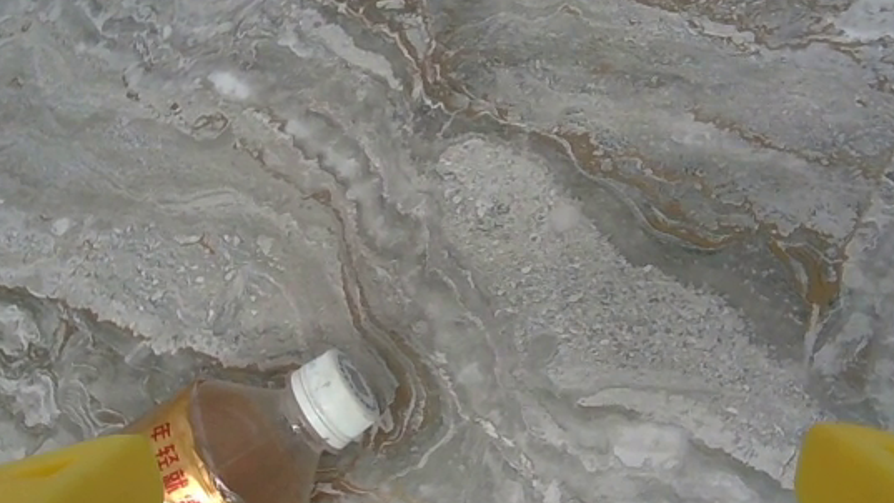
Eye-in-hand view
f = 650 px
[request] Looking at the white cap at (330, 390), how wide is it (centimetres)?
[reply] About 2.2 cm
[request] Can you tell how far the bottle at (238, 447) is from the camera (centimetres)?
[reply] About 20.3 cm
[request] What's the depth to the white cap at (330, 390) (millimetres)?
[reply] About 212 mm
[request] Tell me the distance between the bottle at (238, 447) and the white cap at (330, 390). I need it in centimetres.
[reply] About 3.2 cm
